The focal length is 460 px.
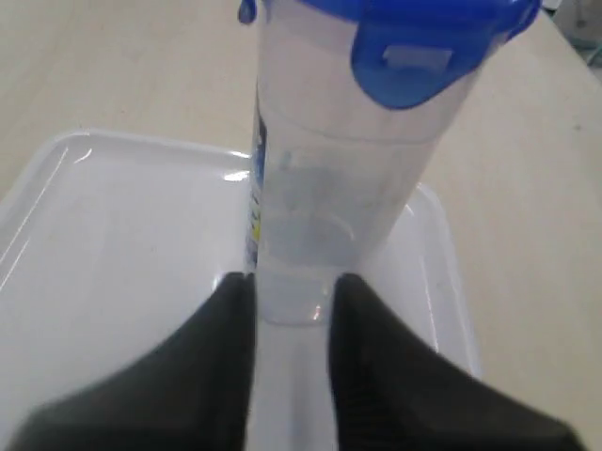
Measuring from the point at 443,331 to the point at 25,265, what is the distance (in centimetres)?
22.1

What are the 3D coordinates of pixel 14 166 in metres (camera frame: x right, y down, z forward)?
(-0.174, -0.023, 0.287)

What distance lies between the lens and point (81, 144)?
12.00 inches

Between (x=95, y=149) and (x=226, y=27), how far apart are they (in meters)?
0.199

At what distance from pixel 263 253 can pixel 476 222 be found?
0.171 metres

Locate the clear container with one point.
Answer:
[320, 188]

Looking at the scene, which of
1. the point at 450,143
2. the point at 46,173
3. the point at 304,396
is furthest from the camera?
the point at 450,143

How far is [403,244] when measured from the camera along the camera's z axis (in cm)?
29.0

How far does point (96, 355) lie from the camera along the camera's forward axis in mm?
214

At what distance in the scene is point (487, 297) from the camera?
0.273 meters

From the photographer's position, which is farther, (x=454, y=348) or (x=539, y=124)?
(x=539, y=124)

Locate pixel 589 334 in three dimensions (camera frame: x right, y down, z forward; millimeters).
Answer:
(164, 73, 265)

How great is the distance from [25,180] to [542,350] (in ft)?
1.014

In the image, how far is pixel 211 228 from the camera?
0.275 metres

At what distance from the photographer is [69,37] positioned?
0.393 meters

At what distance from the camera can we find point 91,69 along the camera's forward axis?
0.367 meters

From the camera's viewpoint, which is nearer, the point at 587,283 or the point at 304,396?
the point at 304,396

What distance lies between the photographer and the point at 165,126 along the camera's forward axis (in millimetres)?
334
